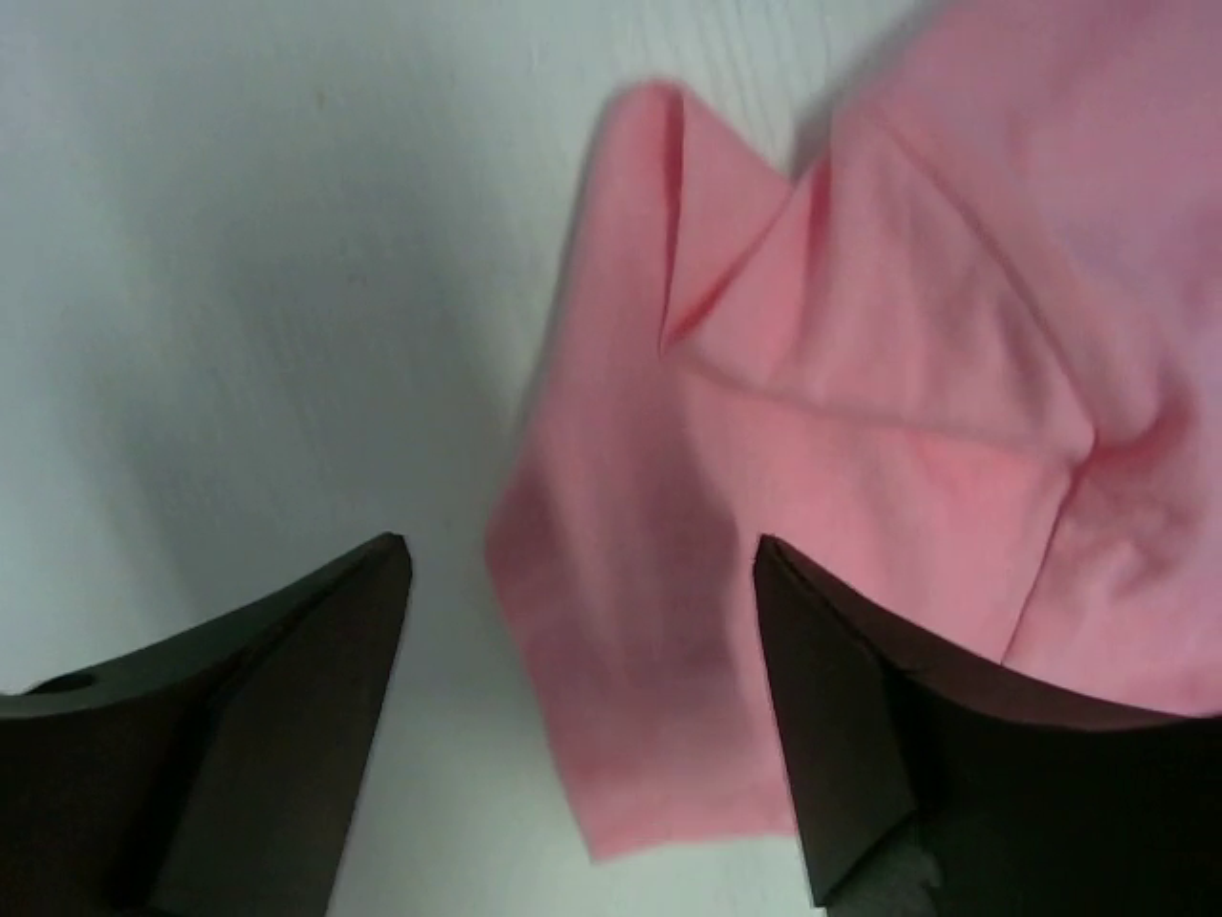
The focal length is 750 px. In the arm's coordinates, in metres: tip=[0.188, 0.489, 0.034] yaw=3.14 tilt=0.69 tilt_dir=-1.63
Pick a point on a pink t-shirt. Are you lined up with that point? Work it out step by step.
Pink t-shirt: pixel (927, 362)
Where the gripper would land if it went straight down: (579, 540)
Offset right in the picture: about 0.069 m
Offset up in the picture: about 0.038 m
Picture right, in the arm's axes = (cos(yaw), sin(yaw)) = (cos(3.14), sin(3.14)) = (-1.000, 0.002)
Picture up, in the arm's axes = (-sin(yaw), cos(yaw)) = (-0.002, -1.000)
Move = offset right * picture right + offset up * picture up = 0.069 * (-1.000, 0.002) + 0.038 * (-0.002, -1.000) = (-0.069, -0.038) m
Goal = tip + move = (0.188, 0.489) + (-0.069, -0.038) = (0.119, 0.451) m
Length of the move = sqrt((-0.069)^2 + (-0.038)^2) = 0.079 m
Lined up (within 0.02 m)? 0.079 >= 0.02, so no
